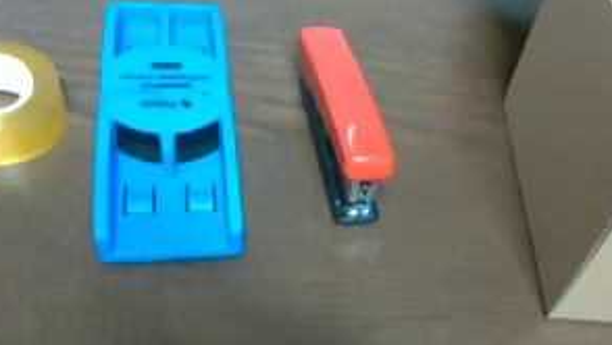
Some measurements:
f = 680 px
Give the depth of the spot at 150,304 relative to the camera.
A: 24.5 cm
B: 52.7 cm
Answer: A
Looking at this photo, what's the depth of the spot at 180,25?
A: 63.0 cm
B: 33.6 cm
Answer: B
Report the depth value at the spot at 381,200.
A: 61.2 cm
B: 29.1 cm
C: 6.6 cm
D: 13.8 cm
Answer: B
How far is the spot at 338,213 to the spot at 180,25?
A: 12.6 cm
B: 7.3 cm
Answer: A
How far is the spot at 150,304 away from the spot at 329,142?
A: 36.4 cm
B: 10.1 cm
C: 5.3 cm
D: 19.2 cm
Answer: B
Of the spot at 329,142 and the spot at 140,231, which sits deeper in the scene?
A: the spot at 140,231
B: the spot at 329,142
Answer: B
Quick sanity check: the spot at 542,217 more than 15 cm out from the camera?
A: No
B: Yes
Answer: B
